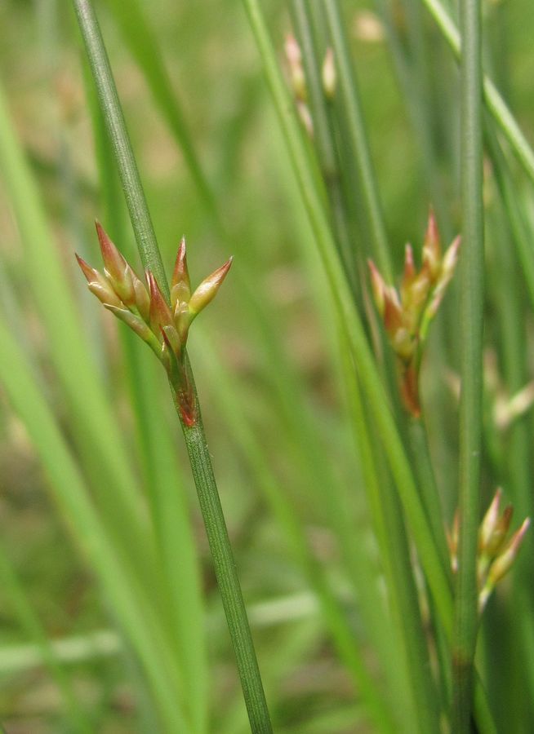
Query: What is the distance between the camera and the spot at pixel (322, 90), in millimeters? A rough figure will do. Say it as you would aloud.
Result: seventy-five millimetres
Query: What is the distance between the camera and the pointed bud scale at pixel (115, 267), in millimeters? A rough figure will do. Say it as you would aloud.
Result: fifty-five millimetres
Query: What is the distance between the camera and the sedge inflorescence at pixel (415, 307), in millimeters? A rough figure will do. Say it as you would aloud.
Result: sixty-four millimetres
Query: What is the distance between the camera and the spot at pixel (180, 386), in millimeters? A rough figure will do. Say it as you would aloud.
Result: fifty-four millimetres
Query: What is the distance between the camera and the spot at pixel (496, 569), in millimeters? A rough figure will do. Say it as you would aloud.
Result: sixty-five millimetres
